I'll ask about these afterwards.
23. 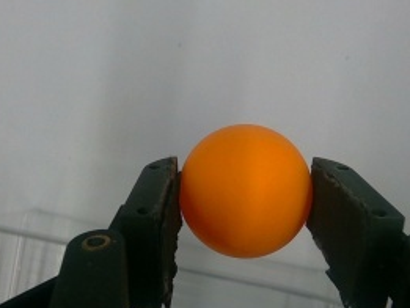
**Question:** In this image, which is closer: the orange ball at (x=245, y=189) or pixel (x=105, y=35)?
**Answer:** The orange ball at (x=245, y=189)

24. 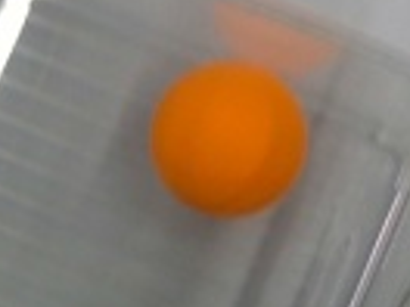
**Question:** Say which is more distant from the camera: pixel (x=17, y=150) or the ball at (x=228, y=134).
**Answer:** Pixel (x=17, y=150)

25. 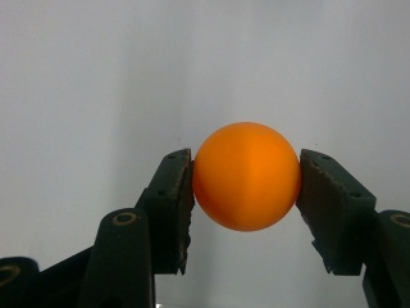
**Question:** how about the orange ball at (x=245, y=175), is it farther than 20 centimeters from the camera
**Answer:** Nope

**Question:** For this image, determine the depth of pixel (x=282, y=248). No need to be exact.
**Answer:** Roughly 24 centimeters

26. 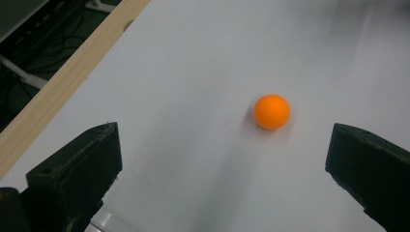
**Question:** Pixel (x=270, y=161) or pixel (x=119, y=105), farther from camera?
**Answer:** Pixel (x=119, y=105)

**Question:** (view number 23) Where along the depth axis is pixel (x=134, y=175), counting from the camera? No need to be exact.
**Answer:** Roughly 28 centimeters

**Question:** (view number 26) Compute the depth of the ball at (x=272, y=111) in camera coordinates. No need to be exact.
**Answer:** Roughly 23 centimeters

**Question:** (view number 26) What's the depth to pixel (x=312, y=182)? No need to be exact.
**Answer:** Roughly 22 centimeters

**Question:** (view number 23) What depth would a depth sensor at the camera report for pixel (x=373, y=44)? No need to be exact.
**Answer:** Roughly 24 centimeters

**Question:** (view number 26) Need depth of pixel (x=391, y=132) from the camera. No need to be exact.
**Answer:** Roughly 23 centimeters

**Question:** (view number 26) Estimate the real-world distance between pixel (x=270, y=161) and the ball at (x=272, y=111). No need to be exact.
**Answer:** Roughly 6 centimeters

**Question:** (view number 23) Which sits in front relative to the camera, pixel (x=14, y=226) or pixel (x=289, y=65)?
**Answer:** Pixel (x=289, y=65)

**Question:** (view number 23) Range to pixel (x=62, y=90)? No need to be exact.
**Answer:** Roughly 29 centimeters

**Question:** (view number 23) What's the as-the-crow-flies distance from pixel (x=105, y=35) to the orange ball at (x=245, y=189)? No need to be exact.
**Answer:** Roughly 25 centimeters

